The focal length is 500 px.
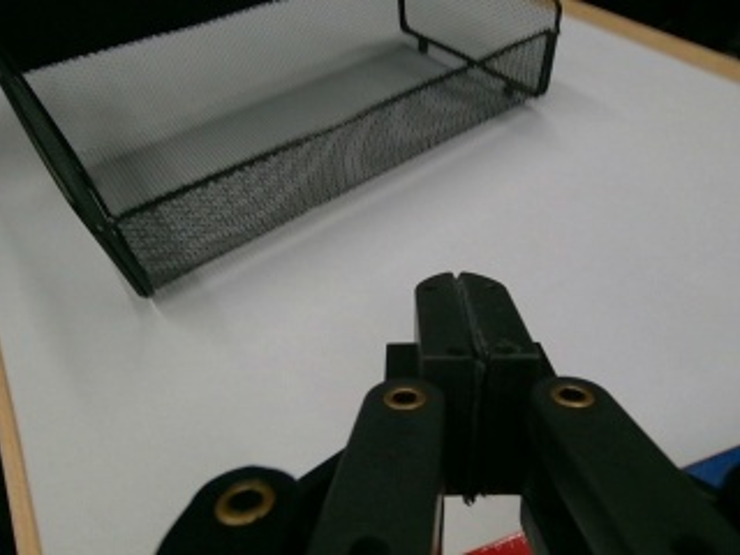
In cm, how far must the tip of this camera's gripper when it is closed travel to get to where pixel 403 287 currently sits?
15.8

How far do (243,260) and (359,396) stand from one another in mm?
112

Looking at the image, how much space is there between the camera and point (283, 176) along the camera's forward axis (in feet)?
0.922

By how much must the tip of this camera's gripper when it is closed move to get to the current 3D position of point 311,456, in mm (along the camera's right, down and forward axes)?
(-44, 70, 105)

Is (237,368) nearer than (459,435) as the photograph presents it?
No

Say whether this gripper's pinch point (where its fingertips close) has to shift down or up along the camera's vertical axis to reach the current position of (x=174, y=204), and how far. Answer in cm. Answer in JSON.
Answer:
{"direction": "up", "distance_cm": 4.2}

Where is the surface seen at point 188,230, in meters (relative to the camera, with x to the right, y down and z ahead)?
(-0.094, -0.025, 0.272)

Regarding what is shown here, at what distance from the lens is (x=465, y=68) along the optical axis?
0.300m

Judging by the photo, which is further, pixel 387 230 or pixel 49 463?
pixel 387 230

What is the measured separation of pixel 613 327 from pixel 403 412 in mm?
208

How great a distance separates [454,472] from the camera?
0.080 m

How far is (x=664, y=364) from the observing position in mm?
224

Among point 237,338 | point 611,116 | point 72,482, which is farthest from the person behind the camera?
point 611,116

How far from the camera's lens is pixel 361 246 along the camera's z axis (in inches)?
11.51

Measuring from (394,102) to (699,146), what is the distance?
0.216m

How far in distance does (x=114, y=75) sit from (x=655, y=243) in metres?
0.457

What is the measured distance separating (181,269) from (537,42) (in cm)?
26.8

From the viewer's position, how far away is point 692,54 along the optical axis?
0.406 metres

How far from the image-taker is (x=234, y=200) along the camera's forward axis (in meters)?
0.275

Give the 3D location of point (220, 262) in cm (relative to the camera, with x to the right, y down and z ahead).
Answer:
(-8.4, -0.9, 29.5)

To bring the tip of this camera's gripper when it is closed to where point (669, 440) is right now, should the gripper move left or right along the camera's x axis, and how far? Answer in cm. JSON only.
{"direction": "right", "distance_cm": 10.8}

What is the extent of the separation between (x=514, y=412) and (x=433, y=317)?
0.87 inches

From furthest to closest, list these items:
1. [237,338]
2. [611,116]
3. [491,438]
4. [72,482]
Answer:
[611,116], [237,338], [72,482], [491,438]

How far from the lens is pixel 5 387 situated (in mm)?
259

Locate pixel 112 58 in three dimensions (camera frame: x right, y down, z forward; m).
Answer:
(-0.235, -0.201, 0.481)

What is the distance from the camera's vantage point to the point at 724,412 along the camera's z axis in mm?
206

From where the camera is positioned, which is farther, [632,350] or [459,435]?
[632,350]
